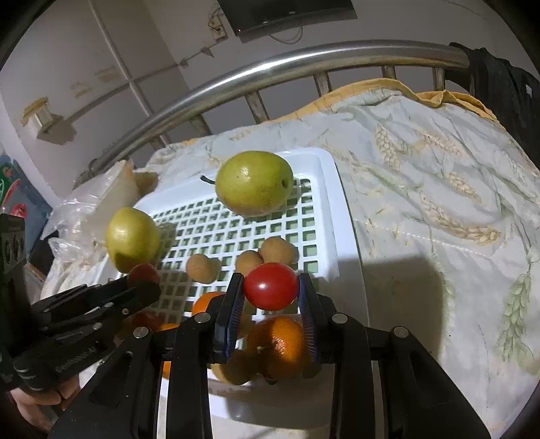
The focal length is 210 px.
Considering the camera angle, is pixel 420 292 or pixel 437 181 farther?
pixel 437 181

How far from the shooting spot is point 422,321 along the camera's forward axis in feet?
0.33

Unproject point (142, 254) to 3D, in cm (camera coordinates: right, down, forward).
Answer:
(-13.7, 3.2, 19.6)

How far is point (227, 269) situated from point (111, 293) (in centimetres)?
11.2

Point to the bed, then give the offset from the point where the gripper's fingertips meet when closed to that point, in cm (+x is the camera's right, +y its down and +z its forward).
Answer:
[438,202], offset (16.1, -5.9, 1.7)

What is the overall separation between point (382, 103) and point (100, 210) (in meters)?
0.51

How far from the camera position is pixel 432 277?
0.12 meters

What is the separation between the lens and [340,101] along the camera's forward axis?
12.62 inches

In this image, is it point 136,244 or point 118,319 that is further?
point 136,244

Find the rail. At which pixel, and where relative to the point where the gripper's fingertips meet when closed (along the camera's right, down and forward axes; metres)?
(270, 64), offset (0.003, -0.333, 0.168)

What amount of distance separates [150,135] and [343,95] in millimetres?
440

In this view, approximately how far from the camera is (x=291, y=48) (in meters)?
0.95

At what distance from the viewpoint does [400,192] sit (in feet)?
0.55

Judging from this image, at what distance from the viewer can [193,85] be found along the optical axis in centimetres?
118.1

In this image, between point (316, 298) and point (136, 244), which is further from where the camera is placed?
point (136, 244)

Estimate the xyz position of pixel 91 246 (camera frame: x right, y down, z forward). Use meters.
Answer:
(-0.288, 0.034, 0.249)

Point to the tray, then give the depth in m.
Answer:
(341, 216), 0.149 m

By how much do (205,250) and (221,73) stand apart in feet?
4.68

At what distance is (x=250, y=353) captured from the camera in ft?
0.33

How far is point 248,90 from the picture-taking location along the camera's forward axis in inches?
13.34
